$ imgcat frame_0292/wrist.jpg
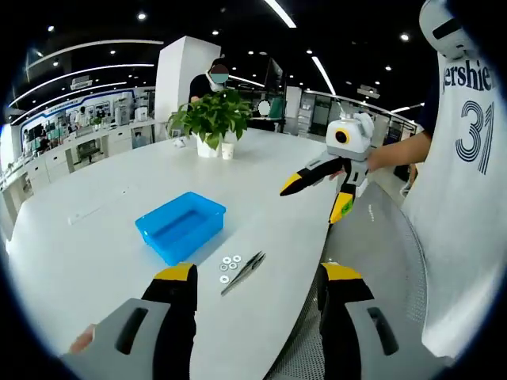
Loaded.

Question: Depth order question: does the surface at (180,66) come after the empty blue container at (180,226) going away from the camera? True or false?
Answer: true

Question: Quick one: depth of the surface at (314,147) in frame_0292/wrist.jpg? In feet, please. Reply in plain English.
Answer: The camera sees the surface at (314,147) in frame_0292/wrist.jpg at a depth of 4 feet.

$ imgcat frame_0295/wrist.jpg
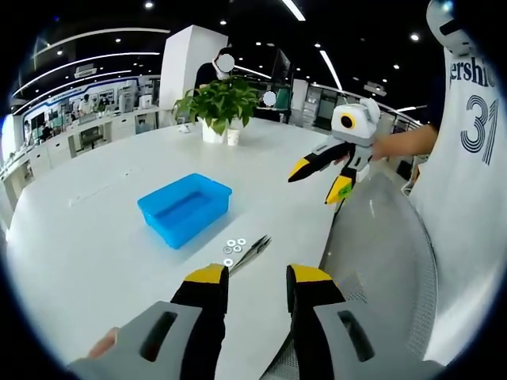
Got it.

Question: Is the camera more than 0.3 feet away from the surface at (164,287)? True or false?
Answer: true

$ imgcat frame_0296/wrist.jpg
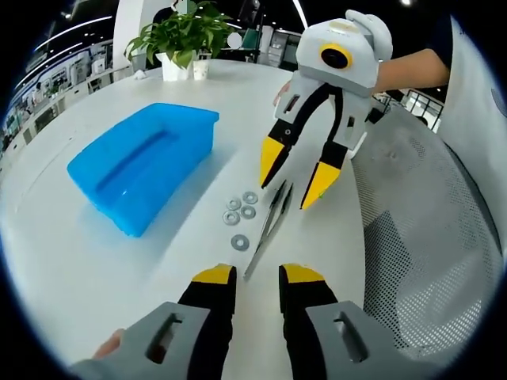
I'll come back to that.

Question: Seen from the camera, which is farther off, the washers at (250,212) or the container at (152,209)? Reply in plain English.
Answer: From the camera's viewpoint, the farther of the washers at (250,212) and the container at (152,209) is the washers.

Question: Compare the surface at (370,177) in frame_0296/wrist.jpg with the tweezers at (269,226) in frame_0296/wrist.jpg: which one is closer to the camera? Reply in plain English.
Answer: In the depth comparison of the surface at (370,177) in frame_0296/wrist.jpg and the tweezers at (269,226) in frame_0296/wrist.jpg, the closer one is the tweezers at (269,226) in frame_0296/wrist.jpg.

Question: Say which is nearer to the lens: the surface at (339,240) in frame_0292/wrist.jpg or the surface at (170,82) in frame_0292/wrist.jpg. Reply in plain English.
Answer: Of the surface at (170,82) in frame_0292/wrist.jpg and the surface at (339,240) in frame_0292/wrist.jpg, the one nearer the lens is the surface at (339,240) in frame_0292/wrist.jpg.

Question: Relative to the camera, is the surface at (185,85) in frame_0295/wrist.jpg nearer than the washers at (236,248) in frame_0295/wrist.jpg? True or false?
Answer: false

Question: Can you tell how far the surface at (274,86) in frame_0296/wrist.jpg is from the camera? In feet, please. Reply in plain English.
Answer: The depth of the surface at (274,86) in frame_0296/wrist.jpg is 2 feet.

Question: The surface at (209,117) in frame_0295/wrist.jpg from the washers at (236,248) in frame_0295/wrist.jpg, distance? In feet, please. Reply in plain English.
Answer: Going straight from the surface at (209,117) in frame_0295/wrist.jpg to the washers at (236,248) in frame_0295/wrist.jpg covers 2 feet.

